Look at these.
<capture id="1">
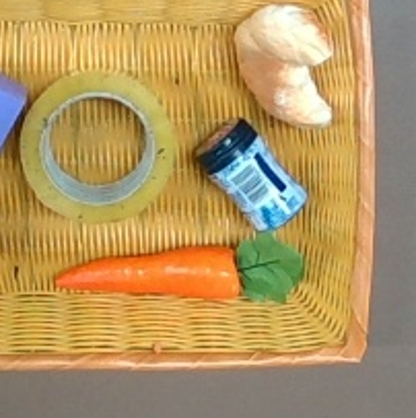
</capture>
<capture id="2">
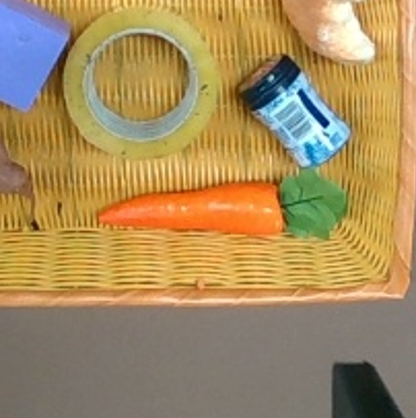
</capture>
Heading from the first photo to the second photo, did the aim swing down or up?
down
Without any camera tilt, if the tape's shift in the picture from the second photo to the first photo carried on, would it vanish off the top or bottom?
bottom
